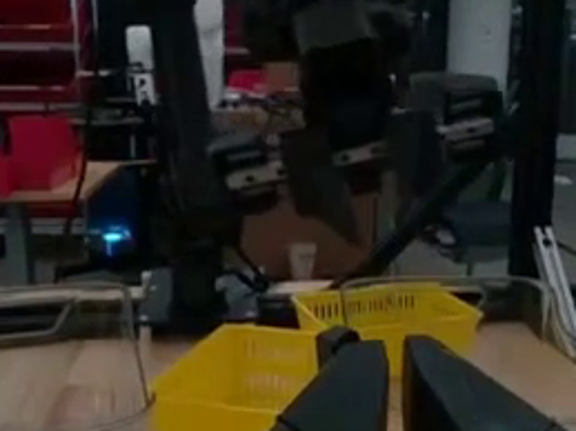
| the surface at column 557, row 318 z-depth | 29.2 inches |
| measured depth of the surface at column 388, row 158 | 17.8 inches |
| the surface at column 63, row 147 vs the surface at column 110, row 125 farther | the surface at column 110, row 125 |
